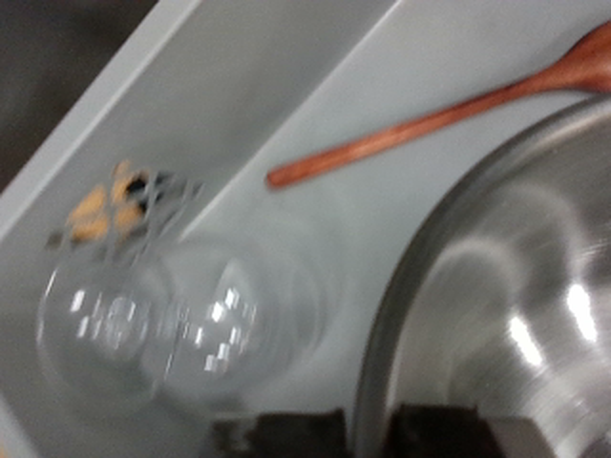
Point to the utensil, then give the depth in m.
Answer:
(440, 119), 0.309 m

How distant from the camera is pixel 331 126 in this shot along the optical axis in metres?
0.338

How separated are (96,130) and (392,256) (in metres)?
0.163

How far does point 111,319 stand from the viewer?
0.757 feet

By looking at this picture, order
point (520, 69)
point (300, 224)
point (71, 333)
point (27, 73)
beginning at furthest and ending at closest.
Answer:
point (27, 73)
point (300, 224)
point (520, 69)
point (71, 333)

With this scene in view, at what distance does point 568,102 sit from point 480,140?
0.045 meters

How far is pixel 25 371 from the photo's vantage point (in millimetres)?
286

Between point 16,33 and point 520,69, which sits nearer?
point 520,69

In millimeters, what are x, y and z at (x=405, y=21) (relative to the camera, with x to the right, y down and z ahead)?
(50, -115, 327)

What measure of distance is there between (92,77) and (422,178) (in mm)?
244

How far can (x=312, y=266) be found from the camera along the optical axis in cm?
33.7

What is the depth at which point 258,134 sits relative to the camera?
0.343 meters

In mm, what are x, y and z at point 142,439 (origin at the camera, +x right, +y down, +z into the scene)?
(-90, 110, 305)

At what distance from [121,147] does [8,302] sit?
0.107 m

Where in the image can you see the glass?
(168,331)

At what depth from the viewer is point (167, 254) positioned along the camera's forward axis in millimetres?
267

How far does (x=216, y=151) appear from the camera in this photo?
12.91 inches

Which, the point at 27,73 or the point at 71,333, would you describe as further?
the point at 27,73

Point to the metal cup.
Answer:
(516, 287)

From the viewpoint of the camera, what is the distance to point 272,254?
1.136 ft
